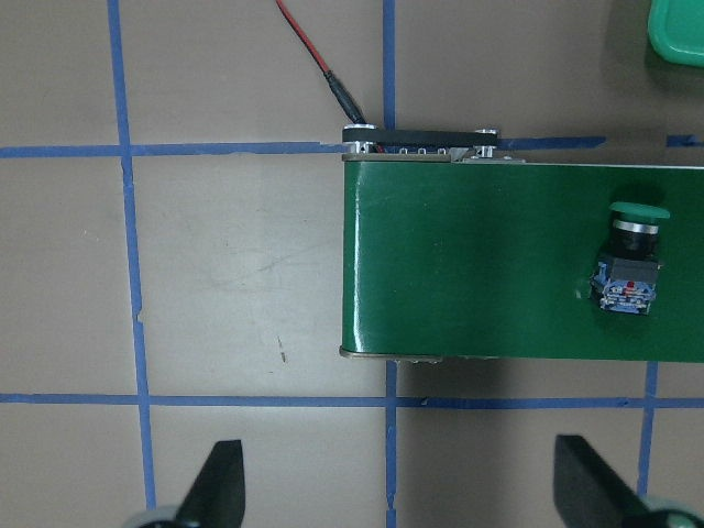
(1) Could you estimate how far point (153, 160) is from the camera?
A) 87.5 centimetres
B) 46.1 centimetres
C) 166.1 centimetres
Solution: B
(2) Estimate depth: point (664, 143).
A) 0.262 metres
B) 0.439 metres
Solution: B
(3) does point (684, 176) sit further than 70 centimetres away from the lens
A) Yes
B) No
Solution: B
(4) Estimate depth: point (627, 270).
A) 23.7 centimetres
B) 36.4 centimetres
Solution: B
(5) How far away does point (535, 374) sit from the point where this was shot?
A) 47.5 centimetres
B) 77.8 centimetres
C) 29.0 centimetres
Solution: A
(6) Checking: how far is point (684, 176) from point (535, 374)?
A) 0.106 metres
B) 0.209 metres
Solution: B
